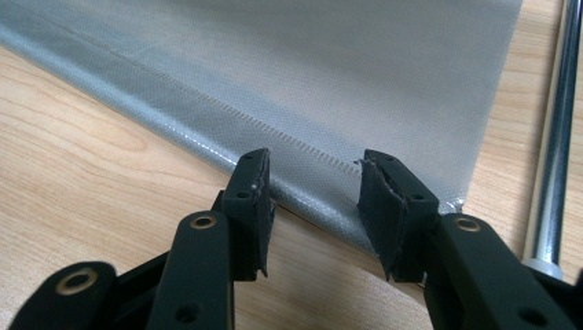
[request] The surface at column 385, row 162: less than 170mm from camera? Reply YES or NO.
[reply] YES
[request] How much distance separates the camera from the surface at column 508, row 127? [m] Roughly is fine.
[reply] roughly 0.14m
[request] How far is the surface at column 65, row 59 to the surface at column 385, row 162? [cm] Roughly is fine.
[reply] roughly 15cm
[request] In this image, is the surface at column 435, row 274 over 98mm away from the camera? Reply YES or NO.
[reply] NO
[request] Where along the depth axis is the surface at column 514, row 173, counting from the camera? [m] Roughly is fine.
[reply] roughly 0.13m
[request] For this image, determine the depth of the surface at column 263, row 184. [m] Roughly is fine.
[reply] roughly 0.08m
